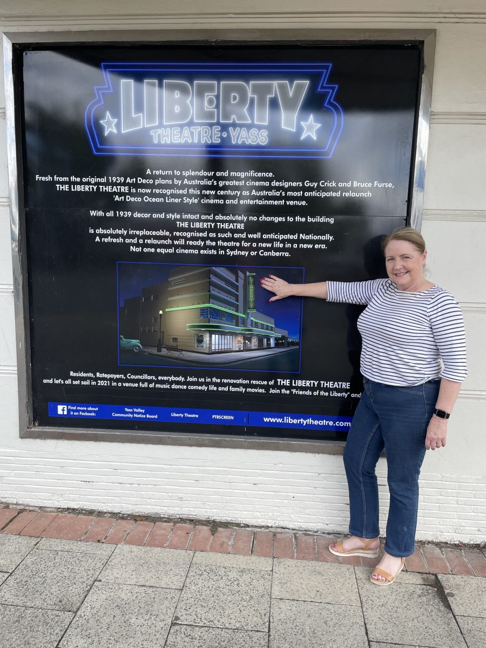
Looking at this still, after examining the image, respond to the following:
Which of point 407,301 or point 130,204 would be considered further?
point 130,204

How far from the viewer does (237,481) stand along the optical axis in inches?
118

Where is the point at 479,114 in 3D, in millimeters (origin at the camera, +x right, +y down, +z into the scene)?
(1370, -1217, 2564)

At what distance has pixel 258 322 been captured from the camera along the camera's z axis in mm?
2834

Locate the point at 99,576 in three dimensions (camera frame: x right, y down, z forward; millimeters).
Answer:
(-818, 1444, 2523)

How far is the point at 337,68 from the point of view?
8.47 feet

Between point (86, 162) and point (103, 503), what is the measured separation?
7.57 ft

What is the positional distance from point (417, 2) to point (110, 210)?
214 cm

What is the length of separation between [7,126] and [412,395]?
2.91m

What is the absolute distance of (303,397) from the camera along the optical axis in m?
2.88

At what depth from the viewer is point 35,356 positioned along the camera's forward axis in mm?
3031

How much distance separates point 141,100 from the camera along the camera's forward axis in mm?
2699

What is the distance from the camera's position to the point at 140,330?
2.91 metres

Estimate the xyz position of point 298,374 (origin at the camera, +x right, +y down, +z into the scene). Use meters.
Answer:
(0.36, 0.33, 2.86)

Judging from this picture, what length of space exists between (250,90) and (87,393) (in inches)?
86.9

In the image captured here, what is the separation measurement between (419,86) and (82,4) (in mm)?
2062

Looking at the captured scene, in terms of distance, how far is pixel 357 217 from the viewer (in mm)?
2678

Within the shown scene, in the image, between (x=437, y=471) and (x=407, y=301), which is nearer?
(x=407, y=301)

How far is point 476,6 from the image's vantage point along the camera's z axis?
97.5 inches

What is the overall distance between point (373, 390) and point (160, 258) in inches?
60.3
